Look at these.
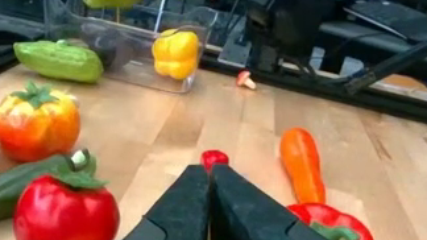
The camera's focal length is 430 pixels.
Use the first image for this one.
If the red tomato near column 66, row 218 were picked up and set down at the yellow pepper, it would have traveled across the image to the right.
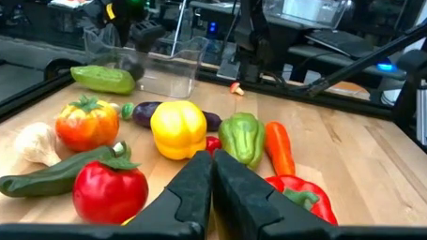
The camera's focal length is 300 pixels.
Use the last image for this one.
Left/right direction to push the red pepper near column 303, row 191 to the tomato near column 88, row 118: left.
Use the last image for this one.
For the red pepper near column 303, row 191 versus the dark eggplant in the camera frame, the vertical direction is down.
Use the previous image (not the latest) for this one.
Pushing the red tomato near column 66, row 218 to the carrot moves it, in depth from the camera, farther
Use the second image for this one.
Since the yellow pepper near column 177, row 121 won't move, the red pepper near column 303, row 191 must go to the left in the image to meet it.
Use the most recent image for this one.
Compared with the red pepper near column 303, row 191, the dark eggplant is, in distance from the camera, farther.
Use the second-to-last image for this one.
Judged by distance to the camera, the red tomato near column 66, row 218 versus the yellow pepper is closer.
